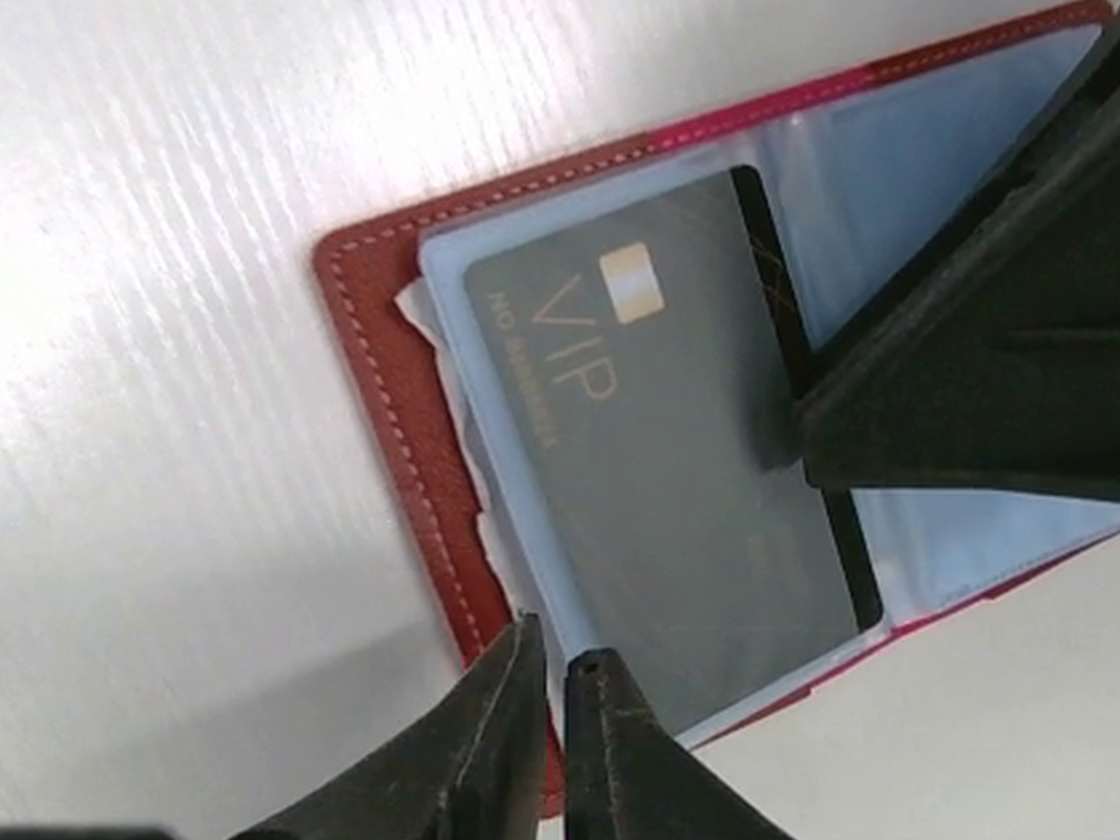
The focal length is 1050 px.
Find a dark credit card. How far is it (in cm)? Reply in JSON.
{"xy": [646, 326], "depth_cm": 17.0}
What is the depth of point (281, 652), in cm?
16.5
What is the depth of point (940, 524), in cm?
19.6
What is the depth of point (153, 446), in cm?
15.3
